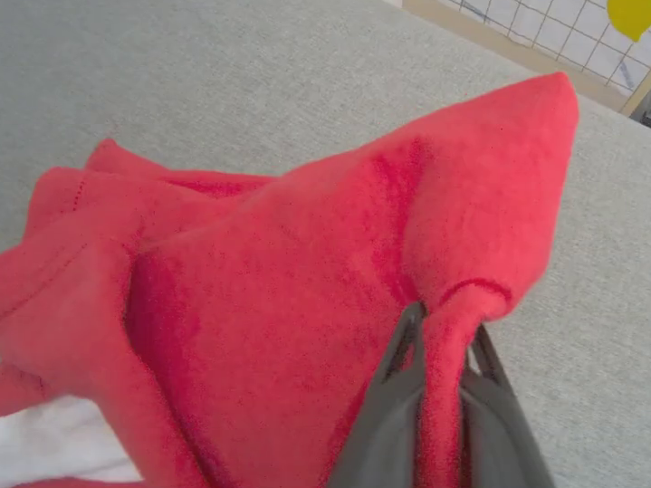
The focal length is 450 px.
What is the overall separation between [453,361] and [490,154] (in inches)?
2.14

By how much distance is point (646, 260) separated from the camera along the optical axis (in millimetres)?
230

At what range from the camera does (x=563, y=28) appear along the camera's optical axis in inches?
27.73

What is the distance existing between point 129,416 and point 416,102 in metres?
0.234

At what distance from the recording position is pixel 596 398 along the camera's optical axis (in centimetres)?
19.0

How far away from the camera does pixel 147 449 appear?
0.134m

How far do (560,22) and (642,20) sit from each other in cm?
12.8

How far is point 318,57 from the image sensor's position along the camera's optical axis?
0.304 metres

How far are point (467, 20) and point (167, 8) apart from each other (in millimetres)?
651

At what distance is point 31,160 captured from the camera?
0.846 ft

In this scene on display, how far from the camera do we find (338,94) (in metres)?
0.286

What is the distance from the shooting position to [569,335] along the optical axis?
0.206 metres

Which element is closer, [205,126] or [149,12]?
[205,126]

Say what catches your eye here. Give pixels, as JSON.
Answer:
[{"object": "garment", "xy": [279, 259]}]

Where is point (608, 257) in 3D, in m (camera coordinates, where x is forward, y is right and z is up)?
(0.230, 0.161, -0.007)

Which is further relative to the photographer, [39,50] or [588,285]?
[39,50]

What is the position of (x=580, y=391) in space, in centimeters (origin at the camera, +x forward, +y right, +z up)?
(19.2, 12.2, -7.1)

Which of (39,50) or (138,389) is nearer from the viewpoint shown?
(138,389)
